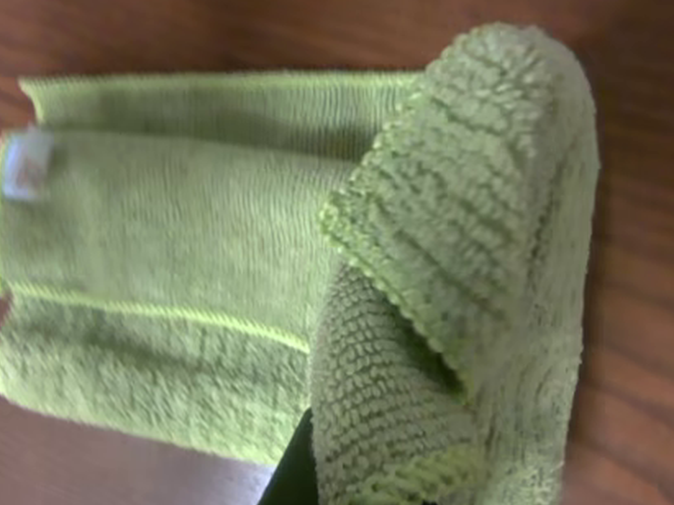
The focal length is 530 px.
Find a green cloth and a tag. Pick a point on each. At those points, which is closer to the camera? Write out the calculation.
Green cloth: at (289, 223), depth ≈ 16.5 cm
Tag: at (27, 158), depth ≈ 18.6 cm
Compare the depths: 16.5 < 18.6
Answer: green cloth
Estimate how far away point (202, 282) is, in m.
0.179
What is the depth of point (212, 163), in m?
0.172
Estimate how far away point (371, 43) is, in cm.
16.7
